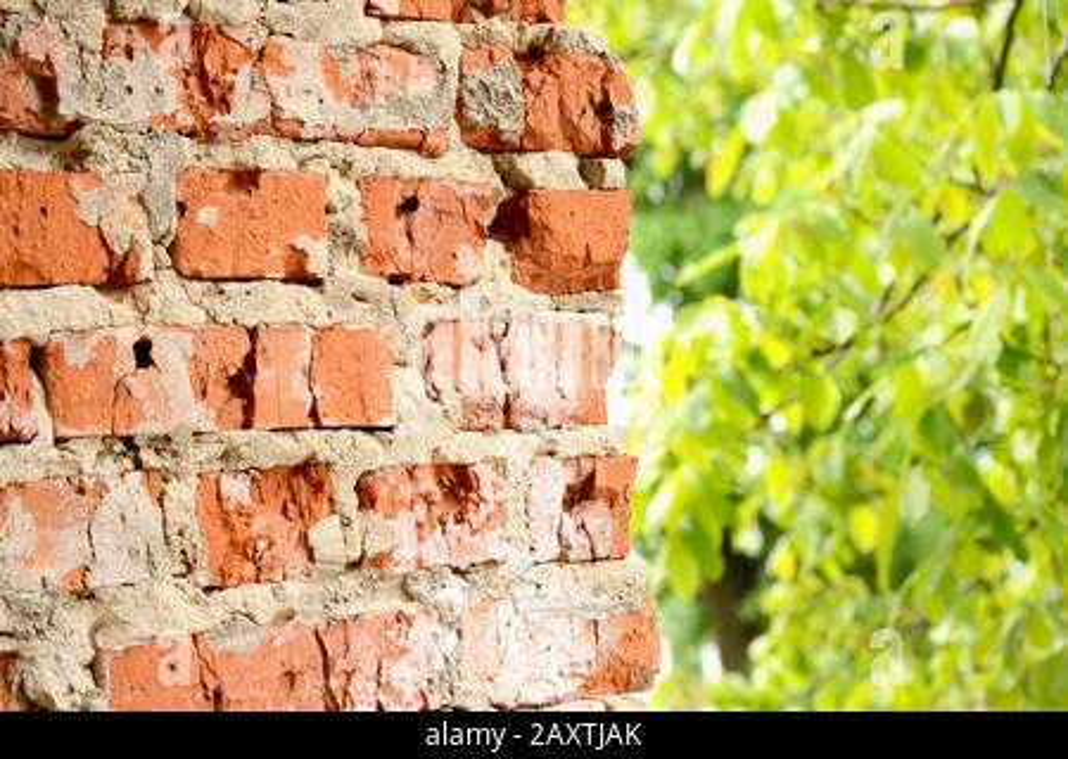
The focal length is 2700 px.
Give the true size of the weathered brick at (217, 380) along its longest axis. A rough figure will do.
~24 centimeters
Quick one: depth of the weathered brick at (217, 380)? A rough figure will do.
~191 centimeters
